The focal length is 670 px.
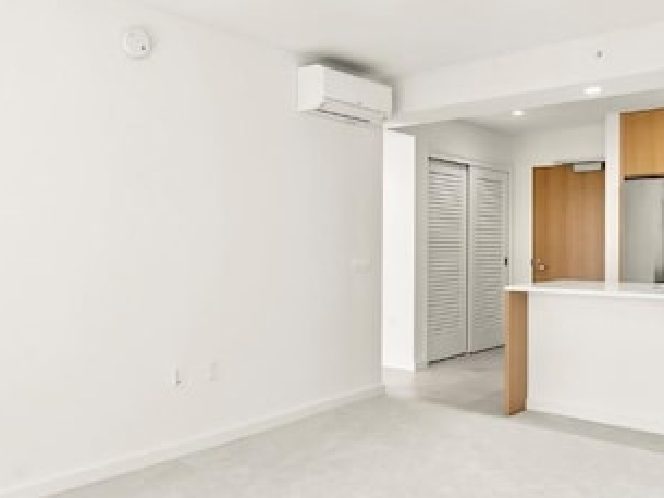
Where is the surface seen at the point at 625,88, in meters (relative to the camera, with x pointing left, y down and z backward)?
(-1.83, -1.00, -4.22)

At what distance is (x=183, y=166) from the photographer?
3717 millimetres

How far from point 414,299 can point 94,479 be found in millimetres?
3569

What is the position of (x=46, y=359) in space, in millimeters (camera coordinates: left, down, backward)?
(1340, 523, -3113)

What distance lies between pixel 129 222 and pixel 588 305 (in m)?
3.04

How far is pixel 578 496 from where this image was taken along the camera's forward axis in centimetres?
308

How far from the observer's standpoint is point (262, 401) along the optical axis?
4215 millimetres

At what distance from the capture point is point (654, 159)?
5935 mm

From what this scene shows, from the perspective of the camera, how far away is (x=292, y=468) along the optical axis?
347cm

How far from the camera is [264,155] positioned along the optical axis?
13.8 feet

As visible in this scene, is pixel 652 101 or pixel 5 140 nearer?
pixel 5 140

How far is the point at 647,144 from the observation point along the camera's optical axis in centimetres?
597

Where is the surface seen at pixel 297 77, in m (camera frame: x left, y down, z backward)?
(0.23, -1.13, -4.41)

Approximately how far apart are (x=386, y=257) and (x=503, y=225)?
1831 mm

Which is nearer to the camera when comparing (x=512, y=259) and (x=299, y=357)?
(x=299, y=357)

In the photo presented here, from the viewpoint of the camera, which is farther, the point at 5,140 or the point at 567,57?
the point at 567,57

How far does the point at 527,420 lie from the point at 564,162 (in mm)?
3568

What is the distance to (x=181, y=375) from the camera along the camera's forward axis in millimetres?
3720

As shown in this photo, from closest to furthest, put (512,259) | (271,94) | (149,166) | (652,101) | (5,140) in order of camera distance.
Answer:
(5,140) < (149,166) < (271,94) < (652,101) < (512,259)

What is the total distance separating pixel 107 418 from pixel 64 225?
1002 mm

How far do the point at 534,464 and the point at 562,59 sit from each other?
94.5 inches

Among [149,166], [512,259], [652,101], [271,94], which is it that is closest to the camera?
[149,166]

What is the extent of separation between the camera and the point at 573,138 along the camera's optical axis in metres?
7.06
